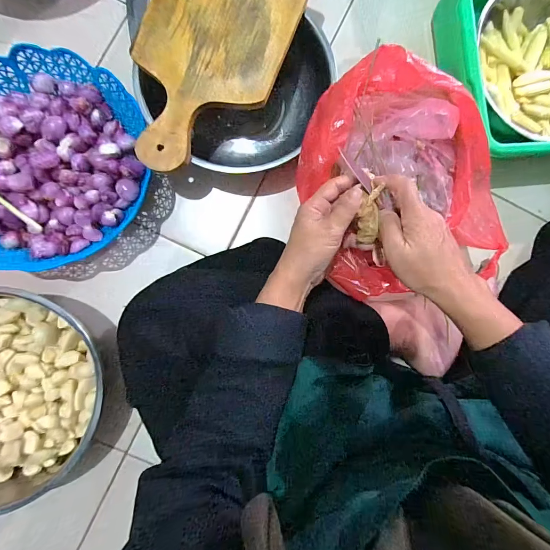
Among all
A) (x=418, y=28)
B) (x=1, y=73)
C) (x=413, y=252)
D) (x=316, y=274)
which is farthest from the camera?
(x=418, y=28)

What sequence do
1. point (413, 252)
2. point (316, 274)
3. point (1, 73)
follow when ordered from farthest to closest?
1. point (1, 73)
2. point (316, 274)
3. point (413, 252)

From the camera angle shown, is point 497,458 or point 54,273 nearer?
point 497,458

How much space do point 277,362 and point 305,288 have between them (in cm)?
9.2

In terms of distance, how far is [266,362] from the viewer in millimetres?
373

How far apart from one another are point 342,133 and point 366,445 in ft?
1.104

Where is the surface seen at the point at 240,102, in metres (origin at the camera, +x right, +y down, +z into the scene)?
(-0.042, -0.219, 0.392)

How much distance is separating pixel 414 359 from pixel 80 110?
0.565 metres

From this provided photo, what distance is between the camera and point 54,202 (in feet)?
1.486

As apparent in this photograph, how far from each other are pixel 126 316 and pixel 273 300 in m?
0.171

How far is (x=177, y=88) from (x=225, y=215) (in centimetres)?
18.2

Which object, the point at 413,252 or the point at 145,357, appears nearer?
the point at 413,252

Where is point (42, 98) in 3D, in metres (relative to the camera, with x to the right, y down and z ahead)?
(-0.310, -0.240, 0.447)

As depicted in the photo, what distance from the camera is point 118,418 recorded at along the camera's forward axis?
508 millimetres

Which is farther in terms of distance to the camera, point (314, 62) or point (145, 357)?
point (314, 62)

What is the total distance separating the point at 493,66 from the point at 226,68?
1.393 ft

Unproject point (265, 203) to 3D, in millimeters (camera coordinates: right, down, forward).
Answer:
(-13, -114, 499)

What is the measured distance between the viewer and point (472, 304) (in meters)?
0.282

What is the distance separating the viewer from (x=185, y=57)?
0.395m

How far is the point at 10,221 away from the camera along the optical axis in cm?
45.3

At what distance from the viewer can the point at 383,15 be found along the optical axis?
0.485 metres

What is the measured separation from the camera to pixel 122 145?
0.447 metres

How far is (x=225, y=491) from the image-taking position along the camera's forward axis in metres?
0.296
